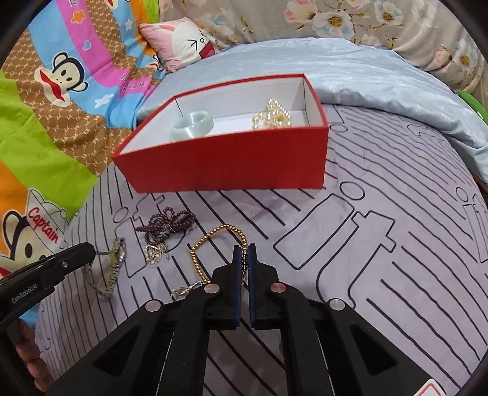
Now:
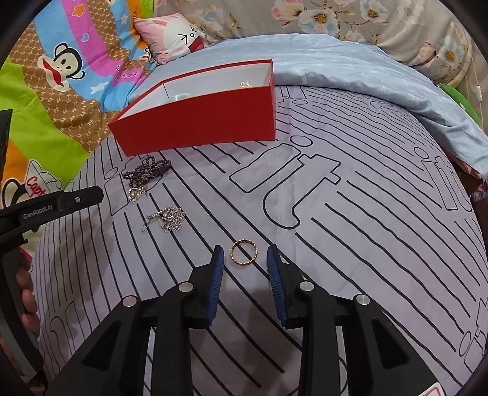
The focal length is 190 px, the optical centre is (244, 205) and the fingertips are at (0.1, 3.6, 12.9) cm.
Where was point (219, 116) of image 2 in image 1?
[257, 159]
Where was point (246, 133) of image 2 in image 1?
[288, 179]
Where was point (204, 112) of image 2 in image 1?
[237, 154]
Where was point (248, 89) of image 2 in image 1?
[299, 128]
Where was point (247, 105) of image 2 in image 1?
[295, 149]
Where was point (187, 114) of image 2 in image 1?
[214, 155]
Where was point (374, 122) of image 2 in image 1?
[418, 156]
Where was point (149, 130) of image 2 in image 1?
[163, 169]
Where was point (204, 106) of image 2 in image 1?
[237, 147]
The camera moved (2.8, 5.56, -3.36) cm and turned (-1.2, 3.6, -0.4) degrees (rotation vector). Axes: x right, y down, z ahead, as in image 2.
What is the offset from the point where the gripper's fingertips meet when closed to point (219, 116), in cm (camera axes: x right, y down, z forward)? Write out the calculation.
In image 1: (257, 159)
Lens distortion: too large to triangulate
Estimated depth ≈ 18.6 cm
Right of the camera ≈ -2.7 cm
Down from the camera ≈ -9.5 cm
Offset = (right, down, depth) − fingertips = (-2.7, -9.5, 18.6) − (0.1, 3.6, 12.9) = (-2.8, -13.1, 5.7) cm
Would the fingertips close on that exact spot? no
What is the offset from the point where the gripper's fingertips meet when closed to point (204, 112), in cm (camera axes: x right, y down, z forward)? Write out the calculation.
In image 1: (237, 154)
Lens distortion: too large to triangulate
Estimated depth ≈ 18.3 cm
Right of the camera ≈ -4.4 cm
Down from the camera ≈ -9.9 cm
Offset = (right, down, depth) − fingertips = (-4.4, -9.9, 18.3) − (0.1, 3.6, 12.9) = (-4.5, -13.5, 5.4) cm
Would the fingertips close on that exact spot? no
